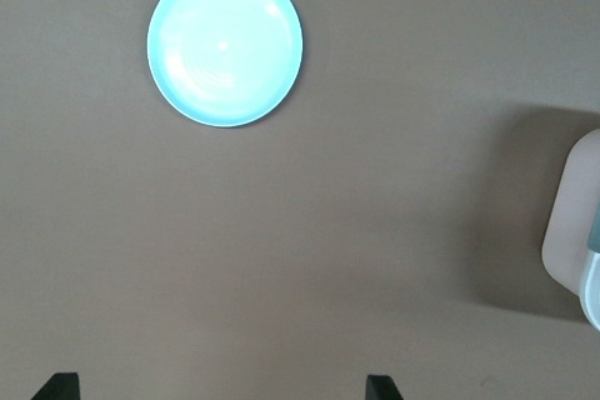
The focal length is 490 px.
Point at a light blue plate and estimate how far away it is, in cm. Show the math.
Pixel: (225, 41)
Edge pixels: (148, 45), (301, 45)
Size in pixels = 301 - 148 = 153 px
Physical size: about 18.4 cm
Depth = focal length * physical size / size in pixels = 490 * 18.4 / 153 = 58.9 cm
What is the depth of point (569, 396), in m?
0.638
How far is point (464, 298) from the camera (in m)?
0.624
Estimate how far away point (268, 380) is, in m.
0.663
